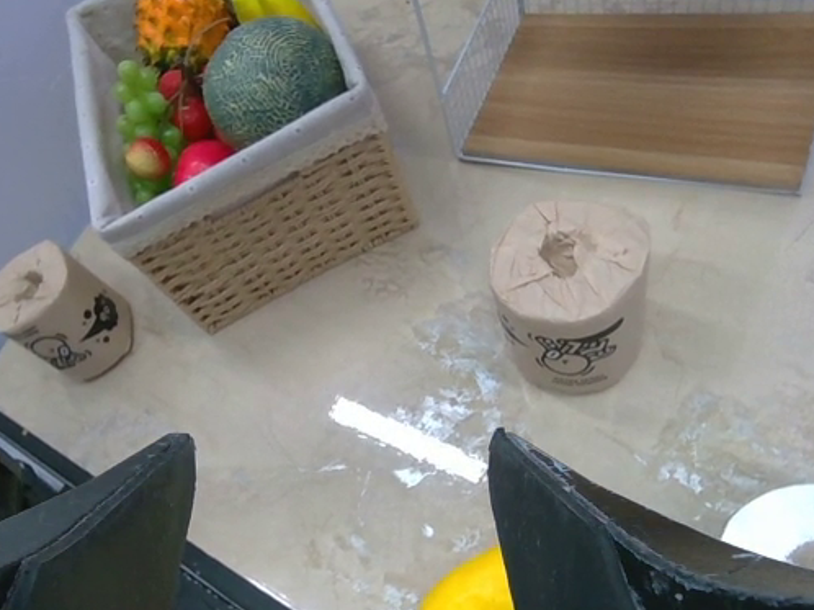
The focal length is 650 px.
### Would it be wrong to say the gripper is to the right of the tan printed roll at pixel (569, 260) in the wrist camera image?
yes

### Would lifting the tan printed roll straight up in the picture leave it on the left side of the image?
no

